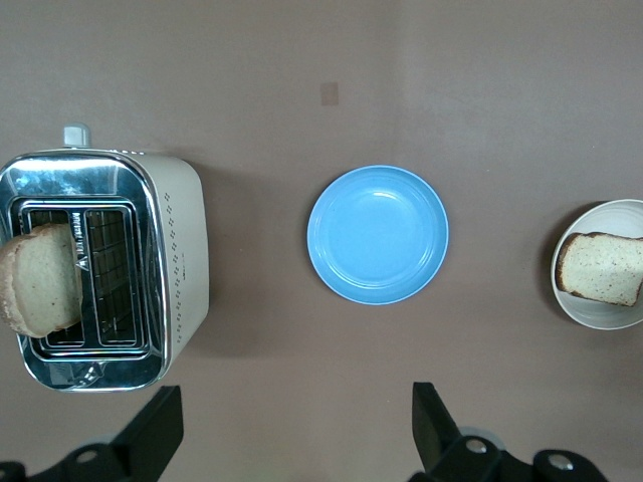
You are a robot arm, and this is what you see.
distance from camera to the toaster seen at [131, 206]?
36.8 centimetres
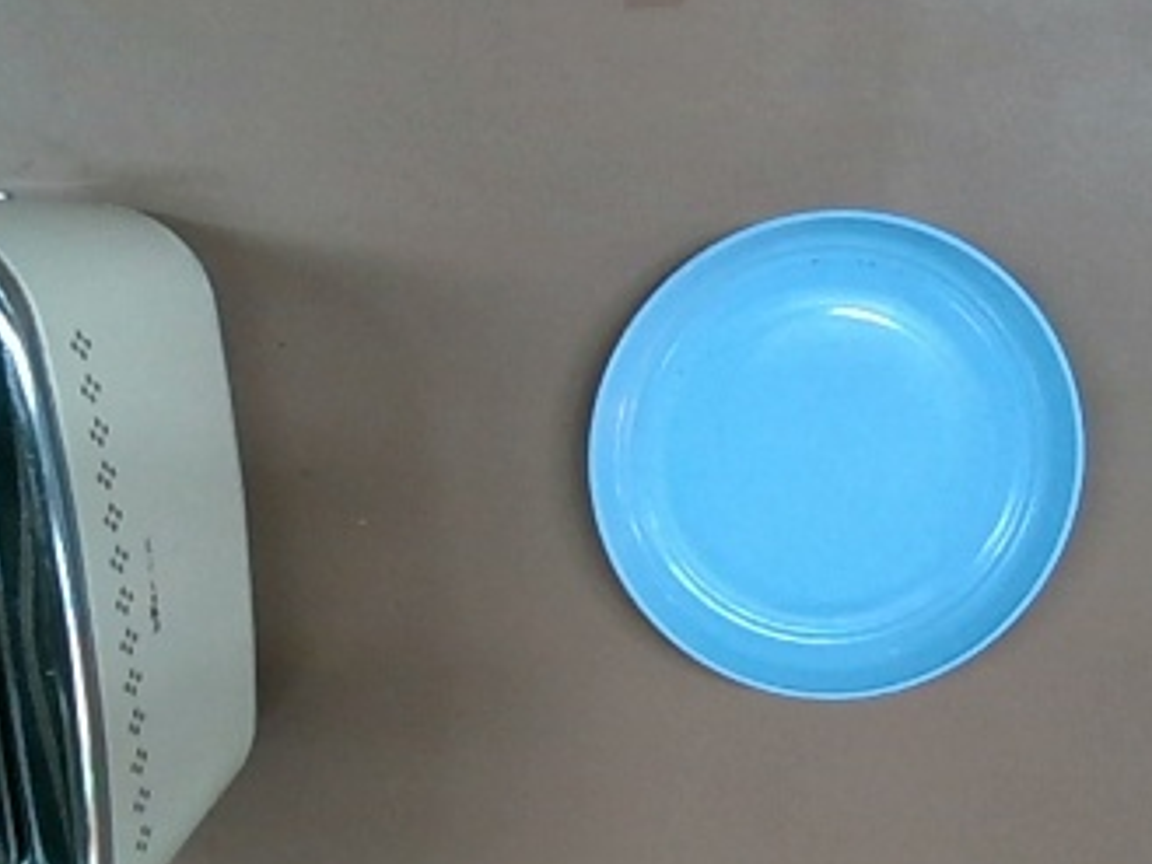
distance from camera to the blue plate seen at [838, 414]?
55.6 centimetres
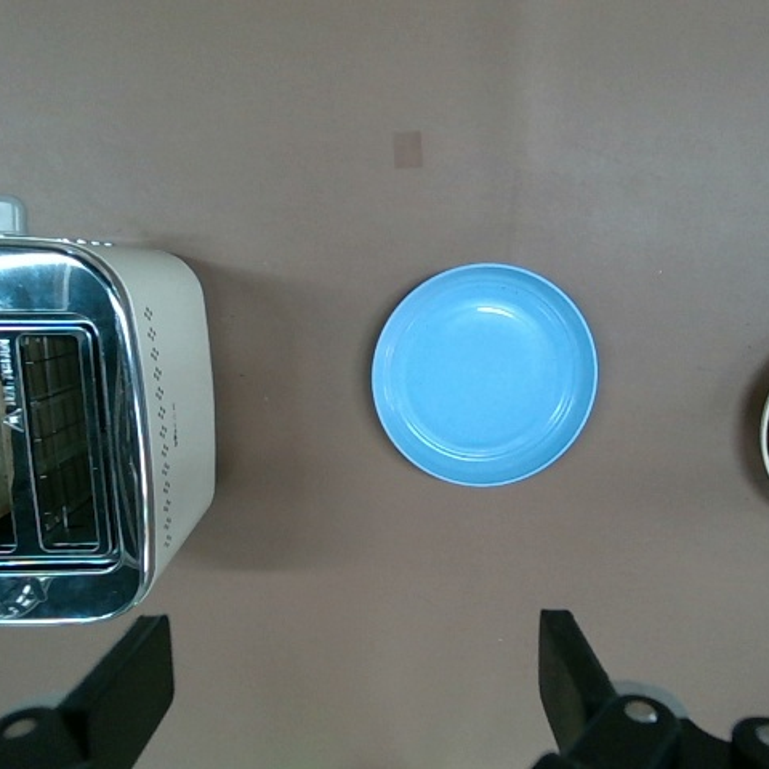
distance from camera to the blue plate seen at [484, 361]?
55.8 centimetres
